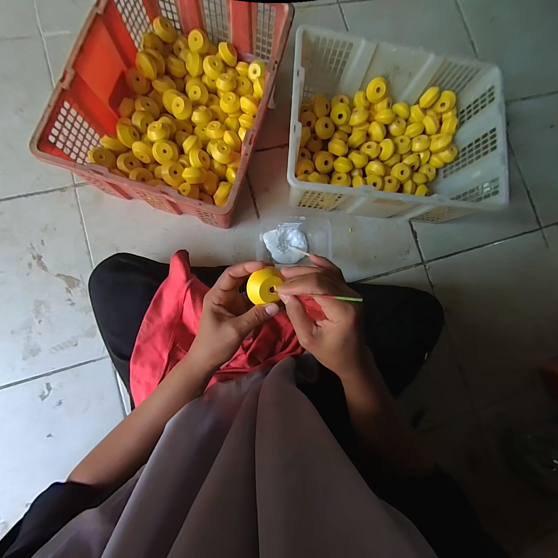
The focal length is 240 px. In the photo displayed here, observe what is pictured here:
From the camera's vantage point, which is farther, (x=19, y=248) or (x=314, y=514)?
(x=19, y=248)

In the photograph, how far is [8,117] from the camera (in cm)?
57.1

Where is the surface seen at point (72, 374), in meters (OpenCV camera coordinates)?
(-0.442, 0.204, 0.522)

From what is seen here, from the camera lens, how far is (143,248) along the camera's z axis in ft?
1.89

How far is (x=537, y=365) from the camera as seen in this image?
0.65 m

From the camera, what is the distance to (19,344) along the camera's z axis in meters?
0.52

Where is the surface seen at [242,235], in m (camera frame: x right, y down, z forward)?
(-0.089, -0.109, 0.605)

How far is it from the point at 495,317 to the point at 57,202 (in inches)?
45.55

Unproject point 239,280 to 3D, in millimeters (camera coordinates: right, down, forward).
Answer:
(-48, 1, 299)

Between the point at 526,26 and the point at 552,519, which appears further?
the point at 526,26

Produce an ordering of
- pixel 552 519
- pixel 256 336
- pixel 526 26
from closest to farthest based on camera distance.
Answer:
pixel 256 336 → pixel 552 519 → pixel 526 26

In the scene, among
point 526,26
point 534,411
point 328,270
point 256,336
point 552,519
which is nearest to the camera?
point 328,270

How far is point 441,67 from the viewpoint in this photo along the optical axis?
0.56 metres

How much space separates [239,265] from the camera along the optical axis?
0.28m

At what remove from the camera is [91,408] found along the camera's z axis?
1.719 ft

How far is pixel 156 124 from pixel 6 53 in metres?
0.46

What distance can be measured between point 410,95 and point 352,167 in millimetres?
255

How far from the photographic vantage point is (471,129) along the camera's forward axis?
23.84 inches

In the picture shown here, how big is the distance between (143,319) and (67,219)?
351 mm

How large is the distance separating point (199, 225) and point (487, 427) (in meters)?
0.88

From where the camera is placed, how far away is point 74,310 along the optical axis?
1.770 ft

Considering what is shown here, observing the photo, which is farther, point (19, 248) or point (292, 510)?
point (19, 248)

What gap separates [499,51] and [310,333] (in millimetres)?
1166
